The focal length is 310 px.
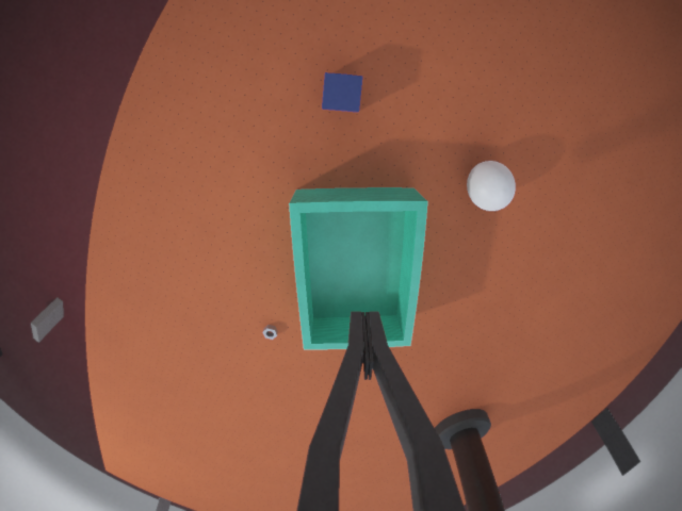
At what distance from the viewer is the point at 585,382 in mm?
381

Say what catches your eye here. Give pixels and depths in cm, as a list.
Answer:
- ball (490, 185): 20.0 cm
- tray (357, 260): 26.2 cm
- cube (342, 92): 18.3 cm
- nut (270, 334): 29.7 cm

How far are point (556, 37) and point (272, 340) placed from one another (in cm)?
40.8

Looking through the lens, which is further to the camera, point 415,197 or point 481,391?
point 481,391

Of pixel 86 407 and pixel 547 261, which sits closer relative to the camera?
pixel 547 261

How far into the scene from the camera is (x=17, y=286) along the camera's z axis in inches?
43.58

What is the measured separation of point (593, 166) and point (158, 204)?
421mm

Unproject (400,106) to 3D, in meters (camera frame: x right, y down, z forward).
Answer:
(0.045, -0.113, 0.210)

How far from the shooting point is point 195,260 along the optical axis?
0.262 meters

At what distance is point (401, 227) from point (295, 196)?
0.299 feet

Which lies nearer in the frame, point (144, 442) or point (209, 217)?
point (209, 217)

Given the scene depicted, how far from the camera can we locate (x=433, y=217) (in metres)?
0.249

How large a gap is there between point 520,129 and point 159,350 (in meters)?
0.448

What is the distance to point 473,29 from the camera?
0.179m

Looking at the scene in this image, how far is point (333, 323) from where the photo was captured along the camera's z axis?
0.280 meters

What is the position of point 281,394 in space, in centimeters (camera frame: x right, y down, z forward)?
(-7.3, 17.1, 34.4)

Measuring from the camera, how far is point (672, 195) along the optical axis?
0.234 metres

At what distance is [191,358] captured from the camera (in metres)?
0.318
